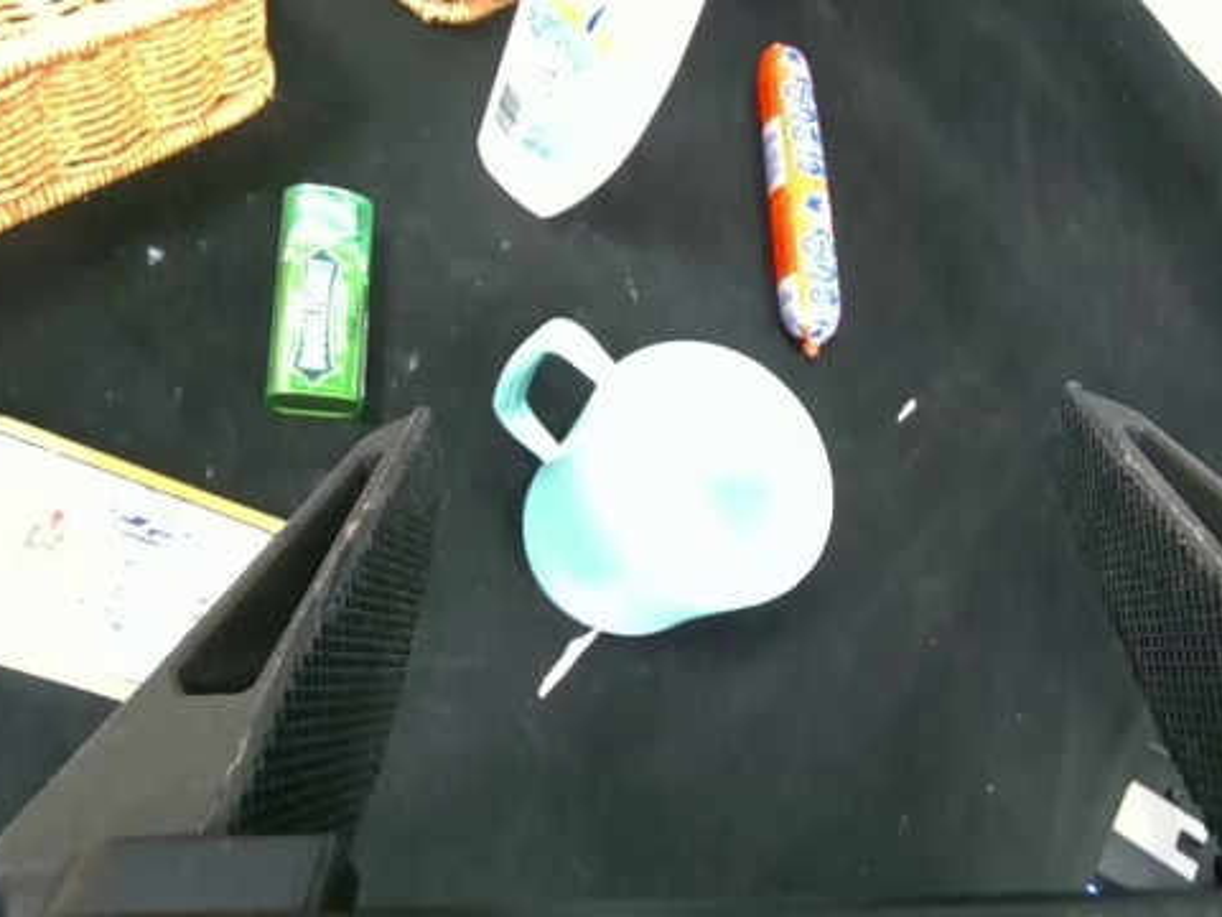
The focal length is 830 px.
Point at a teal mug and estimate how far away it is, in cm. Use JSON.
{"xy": [673, 510], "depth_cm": 22.4}
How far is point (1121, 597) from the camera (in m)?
0.105
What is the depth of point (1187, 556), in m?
0.091
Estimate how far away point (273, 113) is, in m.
0.313
